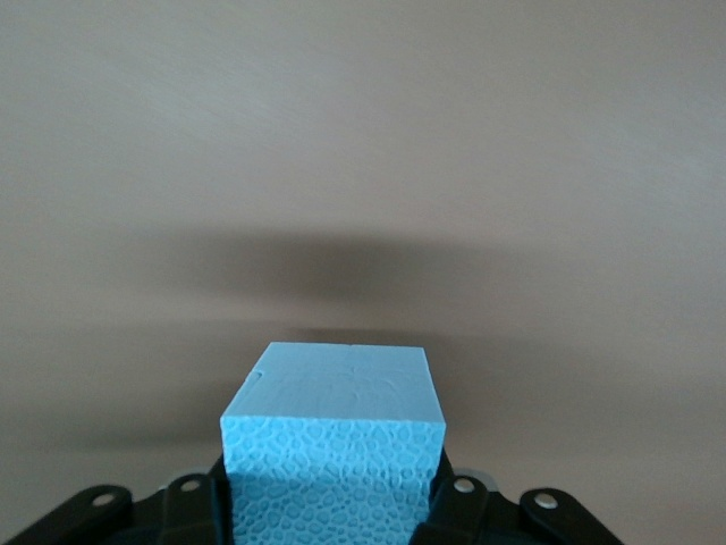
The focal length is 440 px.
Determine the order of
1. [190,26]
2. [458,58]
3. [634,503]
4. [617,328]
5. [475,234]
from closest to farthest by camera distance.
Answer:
[190,26]
[458,58]
[475,234]
[617,328]
[634,503]

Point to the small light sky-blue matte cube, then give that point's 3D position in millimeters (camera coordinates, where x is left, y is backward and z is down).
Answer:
(331, 437), at (9, -120, 44)

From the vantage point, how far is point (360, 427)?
0.119 meters

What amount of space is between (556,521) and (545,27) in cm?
20.5

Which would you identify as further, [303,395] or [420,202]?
[420,202]

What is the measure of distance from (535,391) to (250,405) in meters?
0.178

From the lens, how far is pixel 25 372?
202mm

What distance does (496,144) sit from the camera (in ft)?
0.697

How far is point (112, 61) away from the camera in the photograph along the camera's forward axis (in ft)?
0.584

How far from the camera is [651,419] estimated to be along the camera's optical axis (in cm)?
25.8

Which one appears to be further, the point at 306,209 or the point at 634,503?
the point at 634,503

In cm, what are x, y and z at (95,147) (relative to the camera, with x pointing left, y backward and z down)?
(11.4, -18.4, -5.5)

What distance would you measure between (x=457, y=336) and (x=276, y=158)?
12.8cm

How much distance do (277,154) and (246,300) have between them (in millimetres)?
69

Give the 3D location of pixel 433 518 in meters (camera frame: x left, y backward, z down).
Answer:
(-0.015, -0.097, 0.054)

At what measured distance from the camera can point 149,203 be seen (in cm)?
19.3

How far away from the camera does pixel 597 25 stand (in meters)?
0.205

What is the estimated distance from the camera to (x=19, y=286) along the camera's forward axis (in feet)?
0.632
